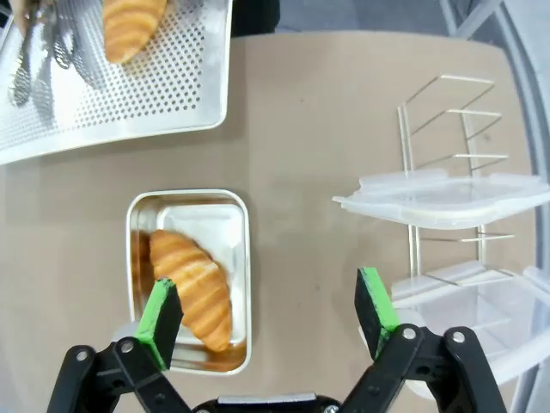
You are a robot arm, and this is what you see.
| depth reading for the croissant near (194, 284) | 0.30 m |
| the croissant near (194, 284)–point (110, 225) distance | 0.15 m |
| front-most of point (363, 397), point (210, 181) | point (363, 397) |
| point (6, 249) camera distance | 0.37 m |
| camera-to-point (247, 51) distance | 0.35 m |
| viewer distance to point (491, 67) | 0.32 m |
